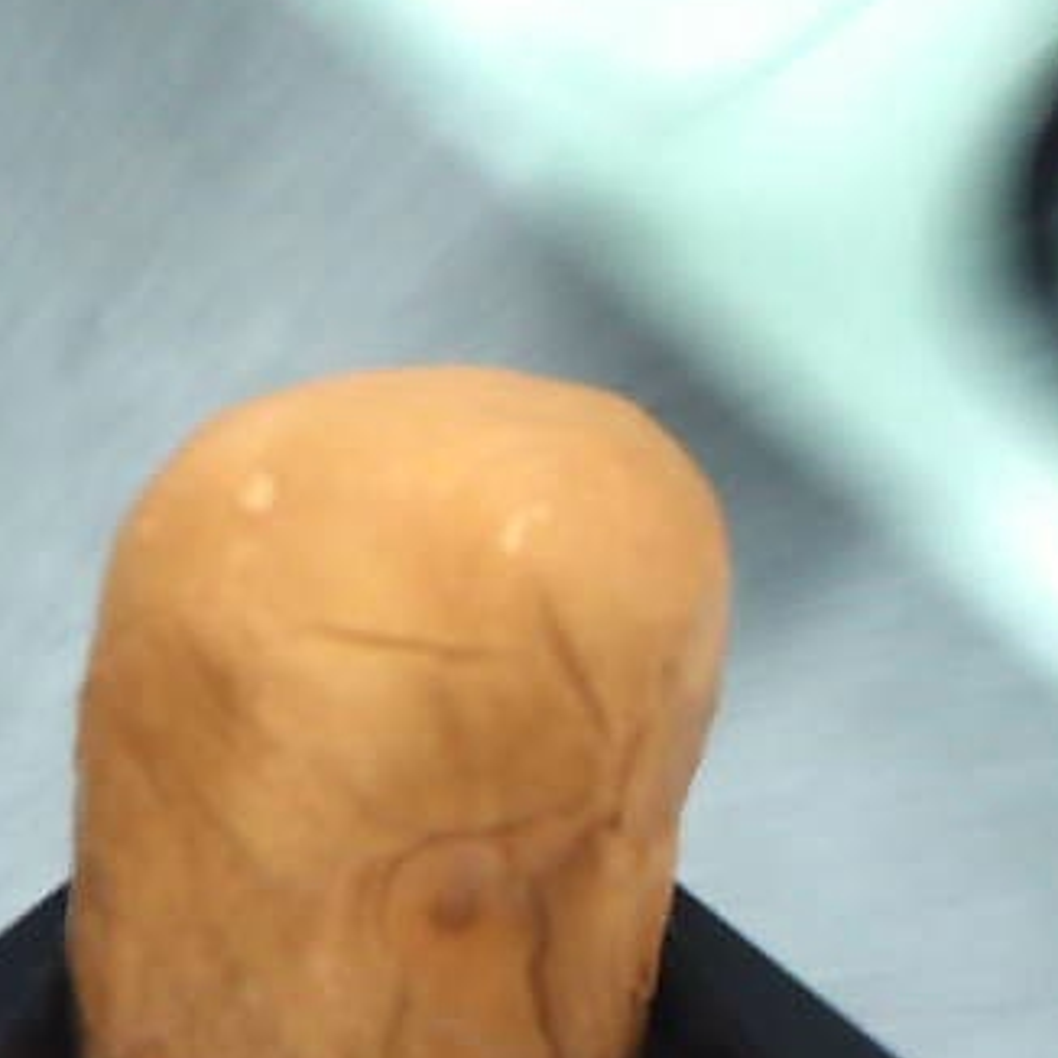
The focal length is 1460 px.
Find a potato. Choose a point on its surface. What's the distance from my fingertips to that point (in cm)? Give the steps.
Where the fingertips would meet: at (362, 924), depth: about 12.3 cm
Potato: at (391, 838), depth: about 9.1 cm
Forward = object depth - fingertip depth = 9.1 - 12.3 = -3.2 cm
Right of the fingertips: about 0.2 cm
Down from the fingertips: about -1.3 cm
Straight-line distance = sqrt(forward^2 + right^2 + down^2) = sqrt((-3.2)^2 + 0.2^2 + (-1.3)^2) = 3.5 cm
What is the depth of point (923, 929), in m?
0.264
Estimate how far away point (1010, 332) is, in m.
0.181
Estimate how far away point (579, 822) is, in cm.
9.2
